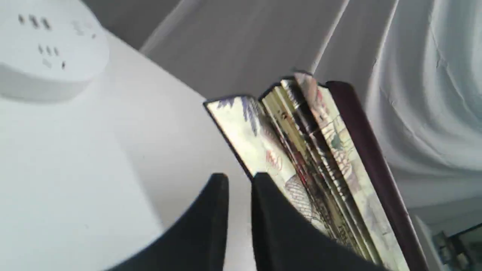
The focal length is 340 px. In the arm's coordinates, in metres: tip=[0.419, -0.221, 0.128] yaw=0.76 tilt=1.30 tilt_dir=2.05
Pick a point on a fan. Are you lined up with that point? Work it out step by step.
Fan: at (320, 150)
Going straight down, the gripper lands: below the picture
Error right in the picture ≈ 0.116 m
Error up in the picture ≈ 0.110 m
Picture right, in the arm's axes = (cos(yaw), sin(yaw)) = (cos(0.76), sin(0.76)) = (0.725, 0.689)
Picture up, in the arm's axes = (-sin(yaw), cos(yaw)) = (-0.689, 0.725)
Move = error right · picture right + error up · picture up = 0.116 · (0.725, 0.689) + 0.110 · (-0.689, 0.725) = (0.008, 0.160) m
Target = tip + move = (0.419, -0.221) + (0.008, 0.160) = (0.427, -0.061) m
Length of the move = √(0.008² + 0.160²) = 0.160 m
Lined up (within 0.02 m)? 0.160 ≥ 0.02, so no
